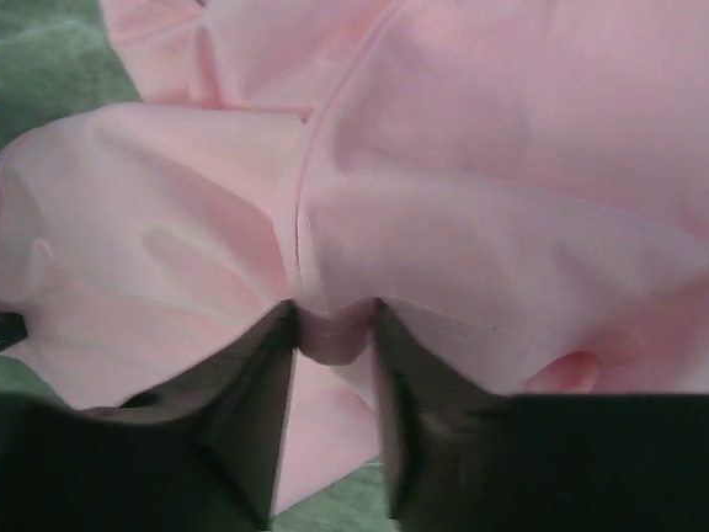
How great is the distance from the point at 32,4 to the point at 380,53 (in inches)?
5.96

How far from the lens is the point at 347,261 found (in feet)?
0.501

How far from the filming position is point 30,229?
20.3cm

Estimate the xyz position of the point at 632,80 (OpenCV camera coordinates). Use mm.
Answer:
(89, -59, 153)

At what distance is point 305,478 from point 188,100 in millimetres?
163

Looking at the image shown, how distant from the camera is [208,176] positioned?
6.87 inches

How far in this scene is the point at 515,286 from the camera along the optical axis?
0.517ft

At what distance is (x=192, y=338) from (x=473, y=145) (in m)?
0.145

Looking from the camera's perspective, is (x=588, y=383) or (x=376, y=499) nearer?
(x=588, y=383)

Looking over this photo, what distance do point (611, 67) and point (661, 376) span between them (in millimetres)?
102

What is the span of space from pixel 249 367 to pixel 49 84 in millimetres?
185

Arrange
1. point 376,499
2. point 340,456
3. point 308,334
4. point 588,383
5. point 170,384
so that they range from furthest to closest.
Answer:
1. point 376,499
2. point 340,456
3. point 588,383
4. point 308,334
5. point 170,384

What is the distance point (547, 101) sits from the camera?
15.8cm

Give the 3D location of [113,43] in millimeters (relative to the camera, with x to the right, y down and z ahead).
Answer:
(-93, -86, 182)

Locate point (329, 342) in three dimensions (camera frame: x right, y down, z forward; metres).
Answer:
(-0.008, 0.023, 0.146)

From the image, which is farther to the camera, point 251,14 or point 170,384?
point 251,14

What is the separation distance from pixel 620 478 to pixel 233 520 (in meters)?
0.063

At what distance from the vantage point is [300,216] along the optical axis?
0.483 ft

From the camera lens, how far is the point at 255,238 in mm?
180

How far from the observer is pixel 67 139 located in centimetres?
18.0

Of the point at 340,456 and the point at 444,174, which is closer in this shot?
the point at 444,174

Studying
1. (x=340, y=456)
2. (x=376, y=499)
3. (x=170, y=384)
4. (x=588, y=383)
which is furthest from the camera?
(x=376, y=499)

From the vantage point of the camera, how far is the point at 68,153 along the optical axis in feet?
0.597
